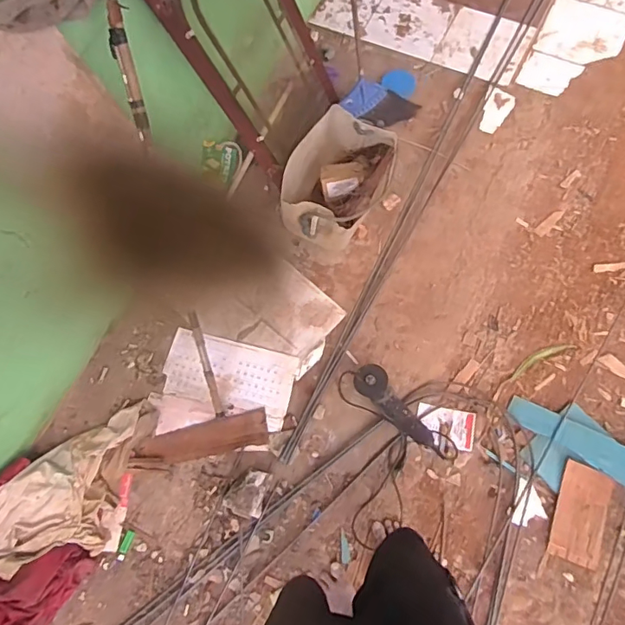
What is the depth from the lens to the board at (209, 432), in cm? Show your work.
Edge pixels: (134, 456), (267, 424)
True size across the view ≈ 39.9 cm
Size in the image = sqrt((267 - 134)^2 + (456 - 424)^2) = 137 px
Focal length ≈ 500 px
Distance from the camera = focal length * true size / size in the image = 500 * 39.9 / 137 = 145.6 cm
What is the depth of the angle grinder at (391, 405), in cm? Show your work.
Edge pixels: (356, 370), (435, 446)
True size across the view ≈ 31.9 cm
Size in the image = sqrt((435 - 356)^2 + (446 - 370)^2) = 110 px
Distance from the camera = focal length * true size / size in the image = 500 * 31.9 / 110 = 145.0 cm
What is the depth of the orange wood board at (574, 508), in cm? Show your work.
Edge pixels: (591, 468), (571, 562)
True size across the view ≈ 26.3 cm
Size in the image = sqrt((591 - 571)^2 + (562 - 468)^2) = 96 px
Distance from the camera = focal length * true size / size in the image = 500 * 26.3 / 96 = 137.0 cm
